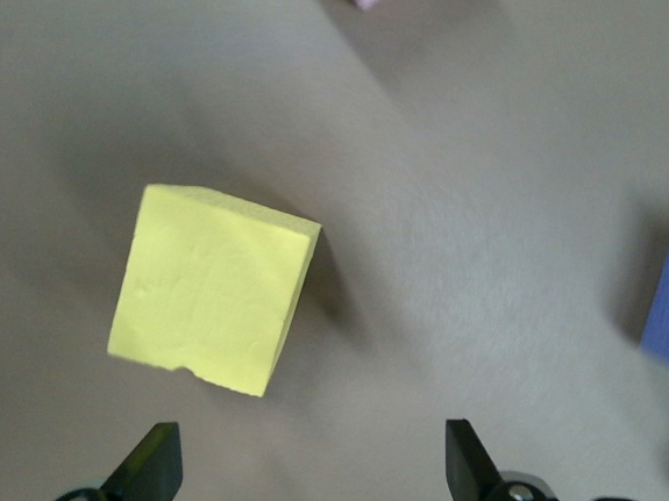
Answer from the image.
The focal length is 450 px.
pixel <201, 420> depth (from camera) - 224 mm.
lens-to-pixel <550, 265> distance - 211 mm.
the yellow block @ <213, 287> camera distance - 161 mm.
